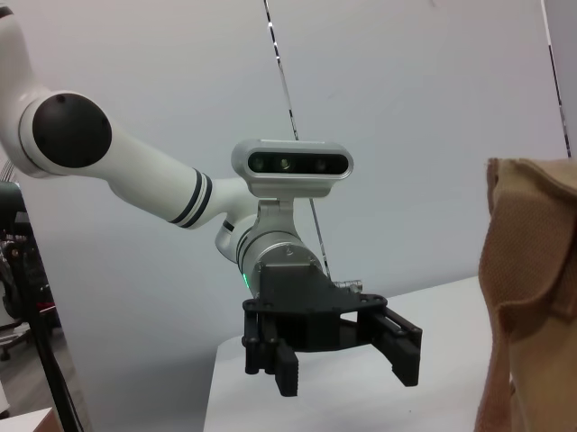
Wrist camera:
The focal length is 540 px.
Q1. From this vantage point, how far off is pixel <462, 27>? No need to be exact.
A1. 824 mm

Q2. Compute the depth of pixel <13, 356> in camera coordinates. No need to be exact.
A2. 3250 mm

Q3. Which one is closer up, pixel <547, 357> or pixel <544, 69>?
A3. pixel <547, 357>

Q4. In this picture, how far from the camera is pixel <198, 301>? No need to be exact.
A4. 861 mm

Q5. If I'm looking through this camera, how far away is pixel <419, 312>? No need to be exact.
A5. 802 mm

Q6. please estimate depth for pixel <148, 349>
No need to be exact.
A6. 867 mm

